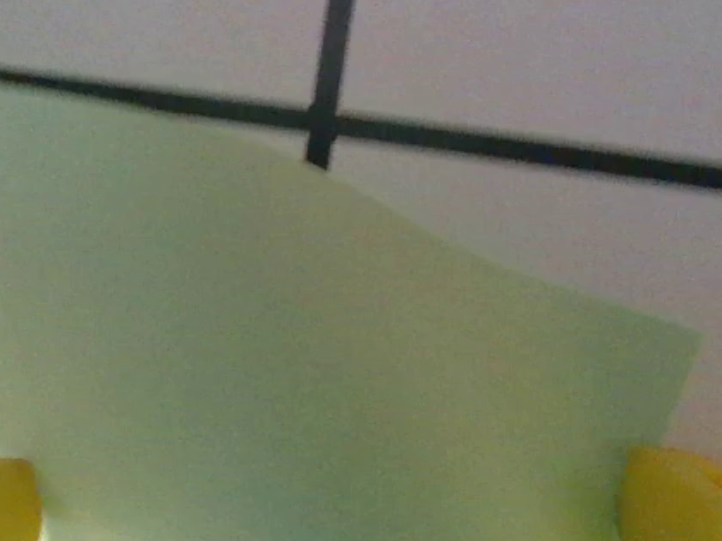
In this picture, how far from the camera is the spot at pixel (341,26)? Roughly 9.6 cm.
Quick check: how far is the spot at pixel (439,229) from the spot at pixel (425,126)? Roughly 1.5 cm.
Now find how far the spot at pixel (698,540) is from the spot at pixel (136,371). Roughly 7.8 cm.
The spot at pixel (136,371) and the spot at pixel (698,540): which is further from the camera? The spot at pixel (136,371).
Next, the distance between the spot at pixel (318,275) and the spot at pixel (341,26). Roughly 3.6 cm.
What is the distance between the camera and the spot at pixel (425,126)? Roughly 9.6 cm.
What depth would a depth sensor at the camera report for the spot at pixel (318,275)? Roughly 10.0 cm.
